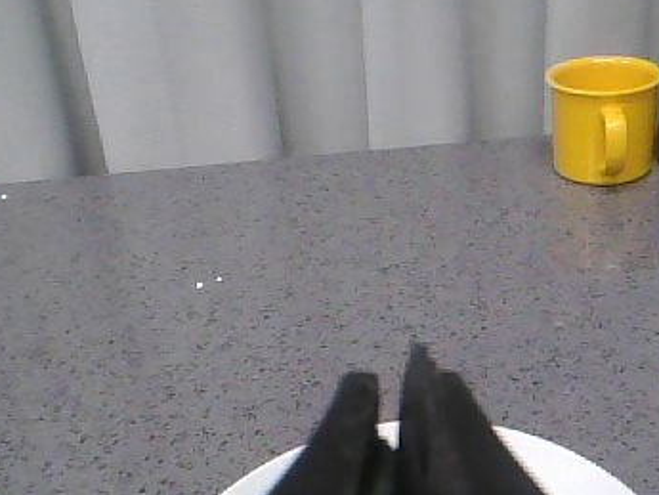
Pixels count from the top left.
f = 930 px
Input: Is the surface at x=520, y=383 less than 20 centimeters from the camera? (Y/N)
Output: N.
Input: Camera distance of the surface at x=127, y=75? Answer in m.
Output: I'd say 0.691 meters.
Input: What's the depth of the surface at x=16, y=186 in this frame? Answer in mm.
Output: About 722 millimeters.
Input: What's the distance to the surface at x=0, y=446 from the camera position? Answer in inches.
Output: 17.4 inches.
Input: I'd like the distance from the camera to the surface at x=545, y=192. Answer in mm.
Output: It's roughly 618 millimeters from the lens.
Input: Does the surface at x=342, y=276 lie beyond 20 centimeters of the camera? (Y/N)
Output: Y.
